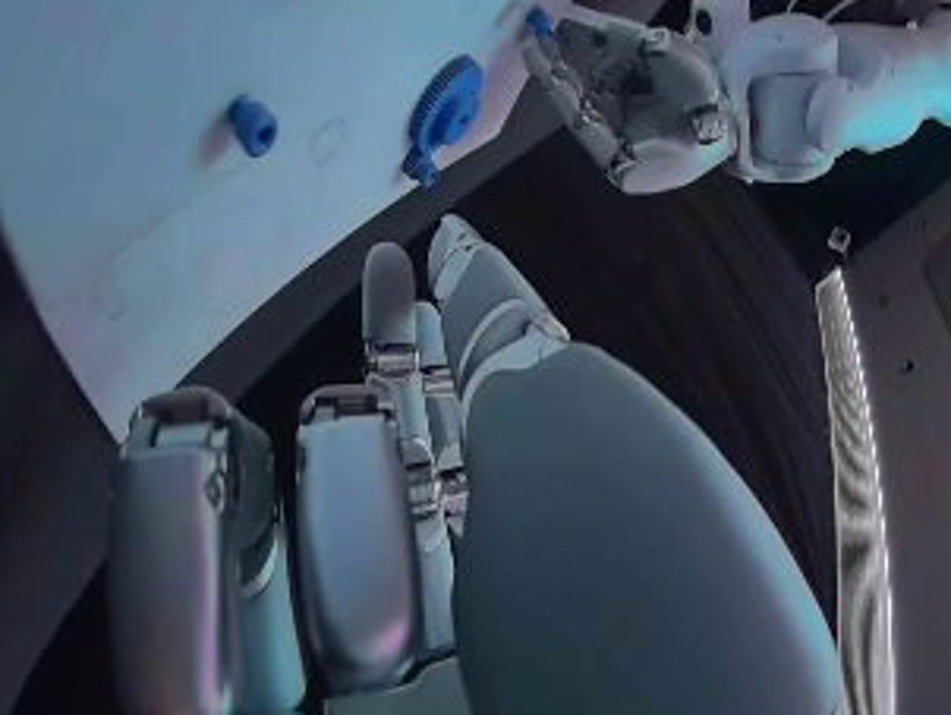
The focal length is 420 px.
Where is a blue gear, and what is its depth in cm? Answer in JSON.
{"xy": [455, 96], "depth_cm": 24.4}
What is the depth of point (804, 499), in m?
1.484
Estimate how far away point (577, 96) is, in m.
0.285
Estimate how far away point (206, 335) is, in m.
0.188
